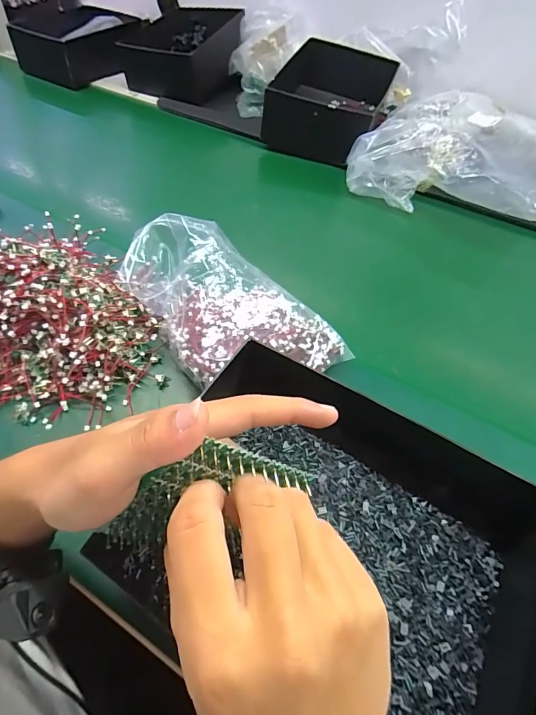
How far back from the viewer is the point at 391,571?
27.6 cm

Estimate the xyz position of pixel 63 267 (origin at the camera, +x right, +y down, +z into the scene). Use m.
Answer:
(-0.201, -0.088, 0.377)

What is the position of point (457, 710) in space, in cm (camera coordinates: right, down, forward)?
(10.7, 20.0, 24.4)

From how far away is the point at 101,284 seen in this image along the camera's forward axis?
39.3 cm

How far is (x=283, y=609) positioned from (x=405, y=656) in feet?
0.588

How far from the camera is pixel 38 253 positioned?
14.69 inches

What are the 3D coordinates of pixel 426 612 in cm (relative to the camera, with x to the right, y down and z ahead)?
(9.9, 16.0, 26.7)

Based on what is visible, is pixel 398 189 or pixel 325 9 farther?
pixel 325 9

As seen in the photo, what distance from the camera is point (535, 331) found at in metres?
0.648

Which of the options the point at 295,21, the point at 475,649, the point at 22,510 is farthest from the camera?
the point at 295,21

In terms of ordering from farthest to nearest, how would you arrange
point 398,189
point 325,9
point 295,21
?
1. point 325,9
2. point 295,21
3. point 398,189

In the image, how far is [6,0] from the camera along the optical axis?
927mm

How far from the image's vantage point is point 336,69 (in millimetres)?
781

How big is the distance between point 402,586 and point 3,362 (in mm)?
392

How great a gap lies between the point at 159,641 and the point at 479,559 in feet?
0.742

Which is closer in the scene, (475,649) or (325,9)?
(475,649)

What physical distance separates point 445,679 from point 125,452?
0.780ft

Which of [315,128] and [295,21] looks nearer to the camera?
[315,128]

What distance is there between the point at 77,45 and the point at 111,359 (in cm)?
80.5

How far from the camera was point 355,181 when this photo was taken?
0.636 metres

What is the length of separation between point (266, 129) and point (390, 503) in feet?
2.210

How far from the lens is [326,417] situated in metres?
0.207

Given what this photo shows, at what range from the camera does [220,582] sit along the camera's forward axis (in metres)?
0.129
